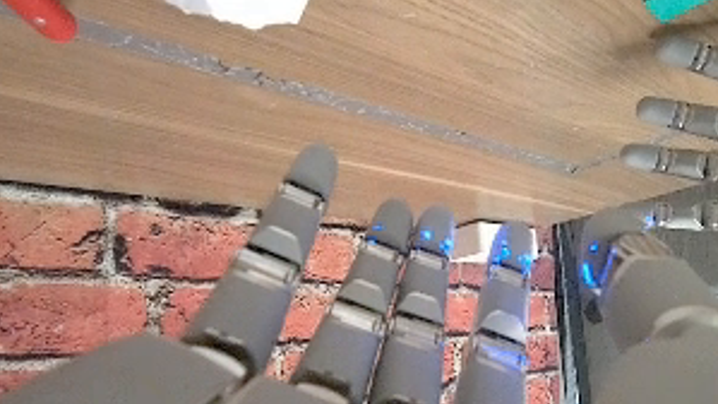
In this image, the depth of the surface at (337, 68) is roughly 0.358 m.
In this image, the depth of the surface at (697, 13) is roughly 0.306 m.
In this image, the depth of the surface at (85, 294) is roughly 0.530 m.
